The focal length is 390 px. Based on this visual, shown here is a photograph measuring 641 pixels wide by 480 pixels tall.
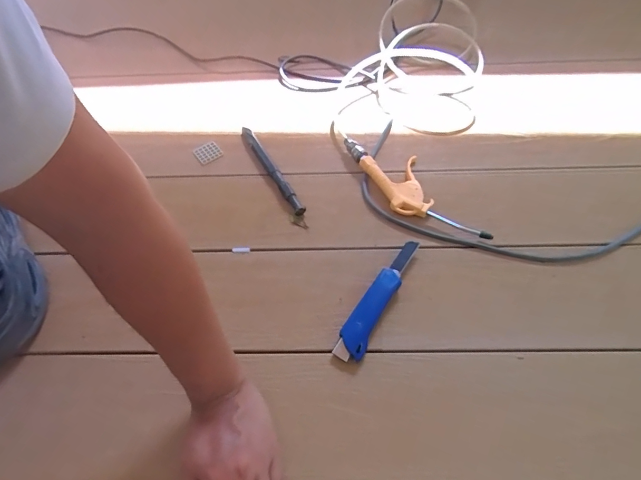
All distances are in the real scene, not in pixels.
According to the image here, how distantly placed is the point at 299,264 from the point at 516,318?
293 mm

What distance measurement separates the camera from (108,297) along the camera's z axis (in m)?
0.328

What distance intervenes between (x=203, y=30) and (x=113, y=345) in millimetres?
1258

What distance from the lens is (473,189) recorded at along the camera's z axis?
616 millimetres

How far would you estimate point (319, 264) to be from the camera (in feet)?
1.823

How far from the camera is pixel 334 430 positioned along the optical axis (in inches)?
17.13

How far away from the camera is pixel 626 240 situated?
556 mm

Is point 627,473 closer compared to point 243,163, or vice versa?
point 627,473

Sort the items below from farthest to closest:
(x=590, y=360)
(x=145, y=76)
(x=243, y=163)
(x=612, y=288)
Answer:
(x=145, y=76), (x=243, y=163), (x=612, y=288), (x=590, y=360)

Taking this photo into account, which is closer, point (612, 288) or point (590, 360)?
point (590, 360)

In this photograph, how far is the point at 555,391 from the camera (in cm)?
45.0

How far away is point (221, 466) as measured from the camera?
1.228 feet

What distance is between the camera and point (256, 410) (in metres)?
0.422

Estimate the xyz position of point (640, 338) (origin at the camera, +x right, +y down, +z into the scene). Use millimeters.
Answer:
(390, 120, 476)

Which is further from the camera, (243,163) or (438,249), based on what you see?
(243,163)

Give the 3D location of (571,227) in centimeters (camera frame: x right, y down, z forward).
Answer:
(36.6, -1.8, 57.0)

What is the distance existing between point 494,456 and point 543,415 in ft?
0.248

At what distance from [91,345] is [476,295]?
50.7 cm

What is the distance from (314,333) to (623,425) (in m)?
0.356

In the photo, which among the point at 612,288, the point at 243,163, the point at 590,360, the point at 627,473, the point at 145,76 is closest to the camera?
the point at 627,473

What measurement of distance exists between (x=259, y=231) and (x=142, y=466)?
33.1 cm

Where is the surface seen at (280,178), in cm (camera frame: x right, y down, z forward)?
(-6.5, -10.1, 63.4)

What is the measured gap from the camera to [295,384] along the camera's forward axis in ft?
1.523
